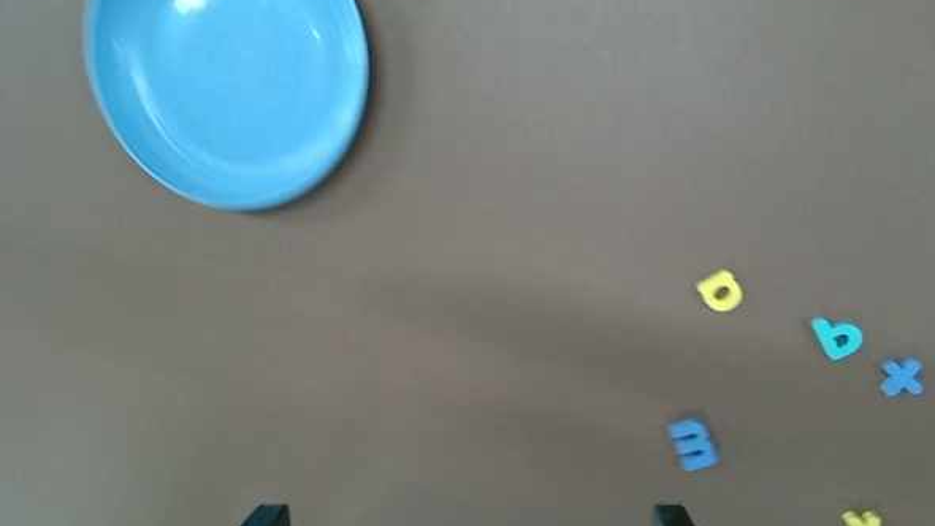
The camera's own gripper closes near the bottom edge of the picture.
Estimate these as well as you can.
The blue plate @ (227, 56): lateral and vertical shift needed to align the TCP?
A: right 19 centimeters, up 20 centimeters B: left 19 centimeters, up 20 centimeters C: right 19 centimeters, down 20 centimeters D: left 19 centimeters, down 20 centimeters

B: left 19 centimeters, up 20 centimeters

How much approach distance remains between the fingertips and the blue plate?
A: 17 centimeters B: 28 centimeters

B: 28 centimeters

